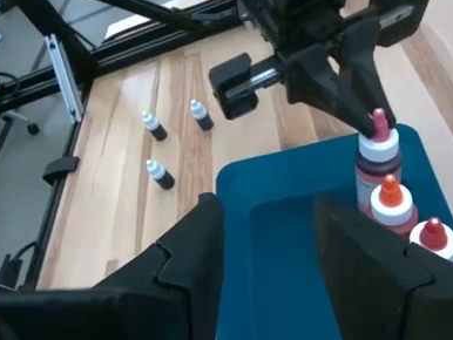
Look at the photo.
how much do we shift the wrist sideways to center the fingers on the pink-tipped bottle at column 377, row 150
I need it in inches. Answer: Right 3.6 inches
The pink-tipped bottle at column 377, row 150 — depth in inches? Answer: 10.6 inches
